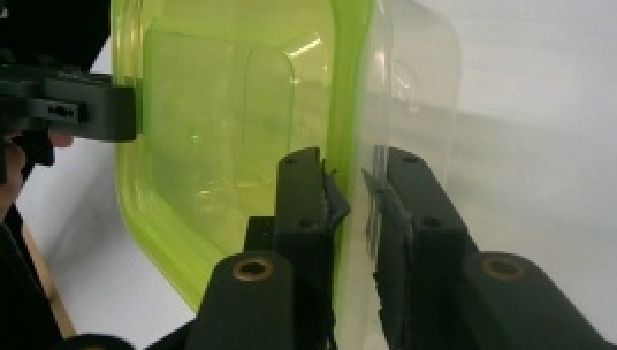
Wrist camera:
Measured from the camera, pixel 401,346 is 0.077 m away.
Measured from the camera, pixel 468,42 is 0.175 m away.
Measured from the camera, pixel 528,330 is 0.057 m away.
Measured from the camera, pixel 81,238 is 0.339 m away.
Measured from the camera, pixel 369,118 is 0.091 m away.
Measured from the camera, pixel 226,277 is 0.069 m away.
